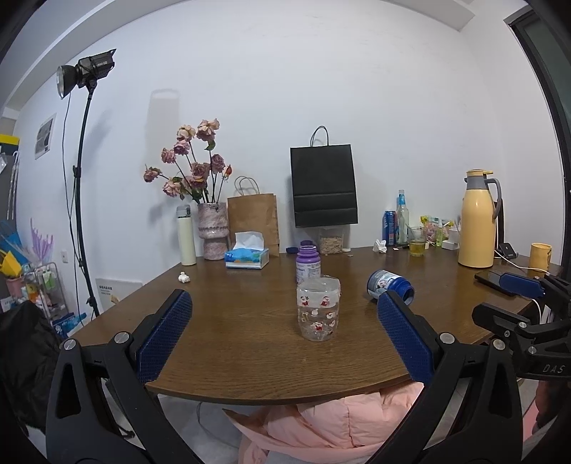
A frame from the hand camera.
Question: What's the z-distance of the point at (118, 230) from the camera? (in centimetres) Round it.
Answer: 94 cm

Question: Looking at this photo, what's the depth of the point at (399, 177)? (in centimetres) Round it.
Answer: 94 cm

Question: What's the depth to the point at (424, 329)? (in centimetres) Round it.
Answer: 7 cm

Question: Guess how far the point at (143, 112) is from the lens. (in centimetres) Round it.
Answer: 88 cm

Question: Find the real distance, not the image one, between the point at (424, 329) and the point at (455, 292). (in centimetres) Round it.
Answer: 47 cm

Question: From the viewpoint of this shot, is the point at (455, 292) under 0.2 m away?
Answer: no

